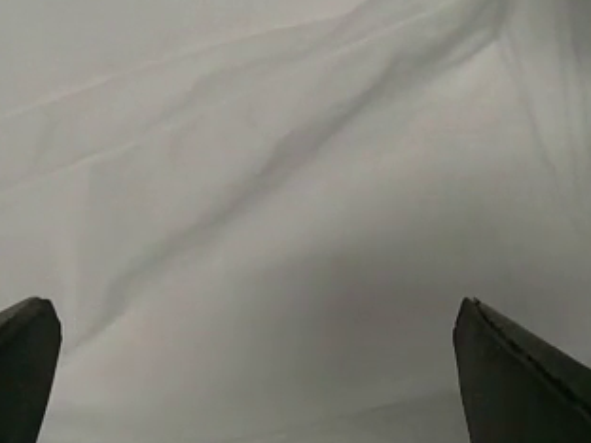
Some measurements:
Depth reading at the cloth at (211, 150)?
Estimated at 26.2 cm.
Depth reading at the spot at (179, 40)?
Estimated at 25.7 cm.
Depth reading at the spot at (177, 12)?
Estimated at 25.6 cm.
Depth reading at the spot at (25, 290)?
Estimated at 27.9 cm.
